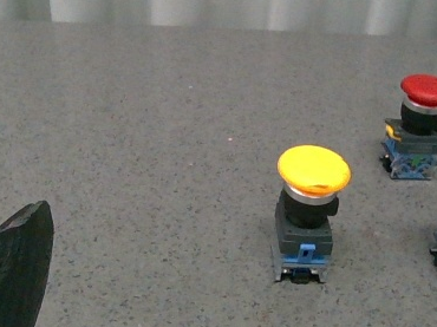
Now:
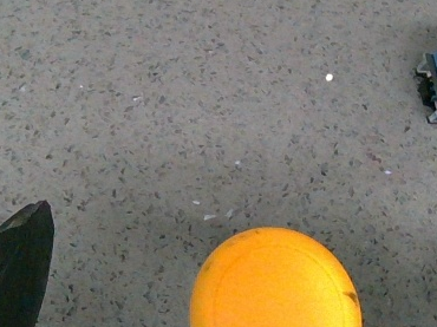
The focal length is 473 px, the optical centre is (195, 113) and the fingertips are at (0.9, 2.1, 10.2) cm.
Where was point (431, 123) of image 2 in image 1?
[393, 178]
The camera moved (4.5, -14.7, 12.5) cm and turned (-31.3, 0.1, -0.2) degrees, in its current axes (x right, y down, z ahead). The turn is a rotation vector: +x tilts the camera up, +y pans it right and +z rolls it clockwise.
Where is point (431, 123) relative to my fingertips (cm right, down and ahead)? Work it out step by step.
Same point in image 1: (393, 178)
Lens distortion: small
Without the rotation = (393, 178) rotated by (31.3, -0.1, 0.2) degrees = (408, -92)
Shift in y = -92 - 123 = -215 px
Pixels from centre = -92 - 113 = -205 px
Depth = (focal length × move down - pixels from centre × move ahead) / shift = (473 × (-14.7) - (-205) × 12.5) / (-215) = (-6953.1 - (-2562.5)) / (-215) = -4390.6 / (-215) = 20.4 cm
Right of the camera = (x - centre x) × depth / focal length = (431 - 195) × 20.4 / 473 = 10.2 cm
Down from the camera = (y - centre y) × depth / focal length = (123 - 113) × 20.4 / 473 = 0.4 cm
Offset = (right, down, depth) - fingertips = (10.2, 0.4, 20.4) - (0.9, 2.1, 10.2) = (9.3, -1.7, 10.2) cm
Between the fingers? no
